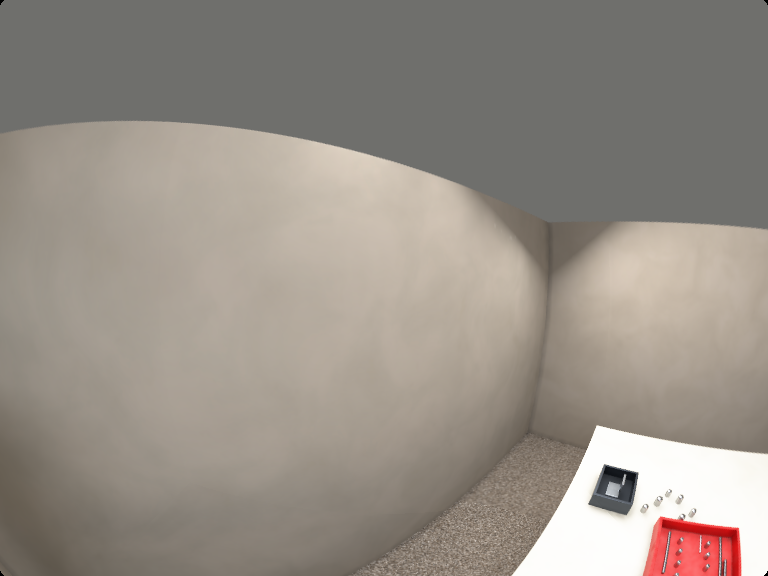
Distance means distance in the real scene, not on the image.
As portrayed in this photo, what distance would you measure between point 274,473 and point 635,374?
2.510 m

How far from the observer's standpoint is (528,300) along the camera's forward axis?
191.1 cm

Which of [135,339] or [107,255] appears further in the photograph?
[135,339]

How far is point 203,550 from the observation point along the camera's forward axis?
54.9 centimetres

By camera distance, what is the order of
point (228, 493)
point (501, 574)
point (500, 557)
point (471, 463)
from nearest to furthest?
point (228, 493) → point (501, 574) → point (500, 557) → point (471, 463)

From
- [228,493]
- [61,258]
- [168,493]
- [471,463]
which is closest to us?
[61,258]

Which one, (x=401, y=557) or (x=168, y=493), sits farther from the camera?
(x=401, y=557)

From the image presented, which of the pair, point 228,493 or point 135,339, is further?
point 228,493

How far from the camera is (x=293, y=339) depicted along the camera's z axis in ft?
2.588

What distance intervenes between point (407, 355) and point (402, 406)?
8.76 inches

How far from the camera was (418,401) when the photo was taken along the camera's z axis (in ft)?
3.852

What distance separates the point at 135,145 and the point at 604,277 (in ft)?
8.989

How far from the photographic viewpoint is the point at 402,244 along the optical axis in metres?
1.041

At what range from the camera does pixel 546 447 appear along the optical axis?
6.715ft

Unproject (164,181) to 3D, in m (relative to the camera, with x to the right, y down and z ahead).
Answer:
(-0.529, -0.257, 0.518)

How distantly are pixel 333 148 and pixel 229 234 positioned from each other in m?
0.418

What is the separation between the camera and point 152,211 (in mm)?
509

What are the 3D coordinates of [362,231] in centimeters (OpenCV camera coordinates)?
(-7.0, -18.3, 92.0)

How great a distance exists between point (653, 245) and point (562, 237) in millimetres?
809

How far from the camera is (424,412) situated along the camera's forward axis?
47.64 inches

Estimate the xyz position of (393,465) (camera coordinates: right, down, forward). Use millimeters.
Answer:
(42, 789, 1111)

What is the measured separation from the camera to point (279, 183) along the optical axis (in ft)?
2.369

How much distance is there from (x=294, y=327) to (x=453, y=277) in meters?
0.754
